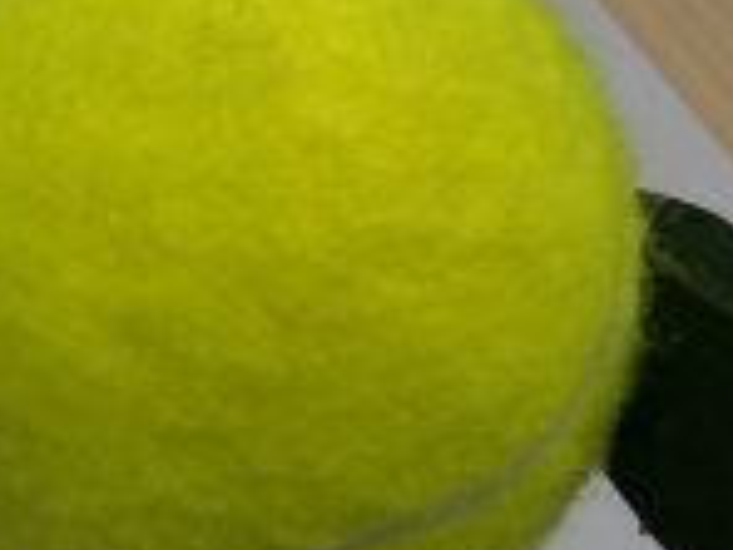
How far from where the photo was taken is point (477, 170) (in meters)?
0.070

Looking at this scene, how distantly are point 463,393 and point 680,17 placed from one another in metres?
0.368

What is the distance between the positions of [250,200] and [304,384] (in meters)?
0.012

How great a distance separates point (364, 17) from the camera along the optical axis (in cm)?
7.0

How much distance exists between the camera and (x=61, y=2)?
69mm

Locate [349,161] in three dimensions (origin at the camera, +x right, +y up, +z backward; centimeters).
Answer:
(-0.1, 0.7, -6.7)

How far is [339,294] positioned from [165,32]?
0.020 meters

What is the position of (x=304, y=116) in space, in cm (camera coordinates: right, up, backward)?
(-0.4, 1.0, -6.7)

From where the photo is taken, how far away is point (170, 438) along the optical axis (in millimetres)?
68

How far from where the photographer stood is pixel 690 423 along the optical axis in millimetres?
89

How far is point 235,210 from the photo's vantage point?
6.6cm

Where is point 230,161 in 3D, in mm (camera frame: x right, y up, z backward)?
(-8, 7, -66)

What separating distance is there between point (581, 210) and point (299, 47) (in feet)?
0.071

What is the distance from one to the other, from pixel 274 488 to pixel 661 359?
37mm

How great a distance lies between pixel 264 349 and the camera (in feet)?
0.220

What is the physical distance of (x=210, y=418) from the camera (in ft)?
0.222

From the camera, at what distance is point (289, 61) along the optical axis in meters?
0.068
